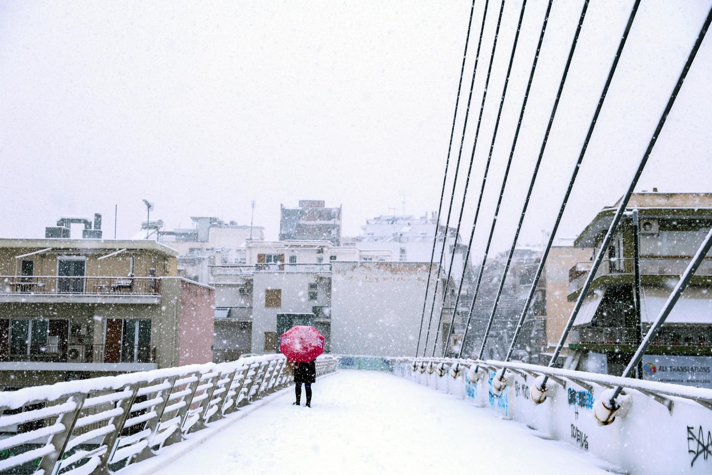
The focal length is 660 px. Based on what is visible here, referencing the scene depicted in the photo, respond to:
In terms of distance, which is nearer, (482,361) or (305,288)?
(482,361)

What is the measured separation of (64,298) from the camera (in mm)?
33500

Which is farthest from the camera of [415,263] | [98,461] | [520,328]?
[415,263]

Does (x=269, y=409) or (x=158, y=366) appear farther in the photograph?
(x=158, y=366)

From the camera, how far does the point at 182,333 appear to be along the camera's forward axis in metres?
33.4

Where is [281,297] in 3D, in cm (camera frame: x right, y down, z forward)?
(-643, 512, 5653)

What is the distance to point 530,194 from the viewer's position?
15.2 m

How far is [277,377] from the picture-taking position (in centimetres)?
1742

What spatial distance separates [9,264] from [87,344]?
7.68m

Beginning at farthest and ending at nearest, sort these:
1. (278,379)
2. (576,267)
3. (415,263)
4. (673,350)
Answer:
(415,263)
(576,267)
(673,350)
(278,379)

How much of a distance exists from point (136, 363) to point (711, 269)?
29.1m

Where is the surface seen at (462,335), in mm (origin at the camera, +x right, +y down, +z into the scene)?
(10852, 9981, 67125)

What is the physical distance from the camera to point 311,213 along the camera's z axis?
77.2m

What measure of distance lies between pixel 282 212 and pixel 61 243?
42.9 metres

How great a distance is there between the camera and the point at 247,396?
42.7 feet

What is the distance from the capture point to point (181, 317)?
3338 centimetres

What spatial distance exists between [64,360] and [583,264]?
2985 cm

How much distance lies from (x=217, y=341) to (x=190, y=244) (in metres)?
25.3

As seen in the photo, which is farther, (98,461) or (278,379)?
(278,379)

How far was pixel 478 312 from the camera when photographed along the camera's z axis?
70938mm

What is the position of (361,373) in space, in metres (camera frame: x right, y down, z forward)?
(0.35, 8.22, 39.88)

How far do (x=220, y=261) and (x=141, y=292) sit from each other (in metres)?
38.3

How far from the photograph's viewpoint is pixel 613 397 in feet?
21.6
